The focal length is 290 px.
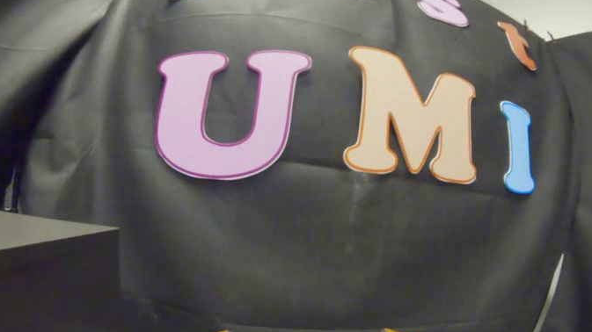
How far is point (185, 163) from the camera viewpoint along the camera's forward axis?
1.614ft

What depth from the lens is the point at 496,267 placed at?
54.4 cm

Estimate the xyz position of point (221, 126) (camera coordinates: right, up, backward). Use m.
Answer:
(-0.134, 0.085, -0.509)

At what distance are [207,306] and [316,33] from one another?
0.666 meters

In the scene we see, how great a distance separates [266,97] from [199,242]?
1.066ft

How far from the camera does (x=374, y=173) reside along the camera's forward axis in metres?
0.528

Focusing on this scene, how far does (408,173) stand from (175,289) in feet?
1.718

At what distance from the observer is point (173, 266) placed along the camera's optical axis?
474 mm

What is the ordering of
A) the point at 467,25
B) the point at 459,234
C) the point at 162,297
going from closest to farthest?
the point at 162,297 → the point at 459,234 → the point at 467,25

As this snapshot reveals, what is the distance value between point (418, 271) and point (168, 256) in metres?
0.501

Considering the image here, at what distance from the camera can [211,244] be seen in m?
0.483

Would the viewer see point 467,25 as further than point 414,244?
Yes

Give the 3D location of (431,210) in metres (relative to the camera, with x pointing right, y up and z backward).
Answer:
(0.276, -0.095, -0.536)

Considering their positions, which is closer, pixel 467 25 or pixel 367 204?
pixel 367 204

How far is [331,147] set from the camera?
1.720 ft

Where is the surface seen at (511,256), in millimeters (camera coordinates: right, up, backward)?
(556, -238, -554)

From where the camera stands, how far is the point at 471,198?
554mm

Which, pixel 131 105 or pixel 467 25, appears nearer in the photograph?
pixel 131 105

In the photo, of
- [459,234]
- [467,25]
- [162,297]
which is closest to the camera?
[162,297]

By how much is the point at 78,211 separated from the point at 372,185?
56.9 centimetres

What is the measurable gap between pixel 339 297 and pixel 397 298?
0.128 metres

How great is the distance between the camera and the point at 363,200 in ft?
1.707

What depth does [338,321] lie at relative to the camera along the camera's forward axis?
19.14 inches
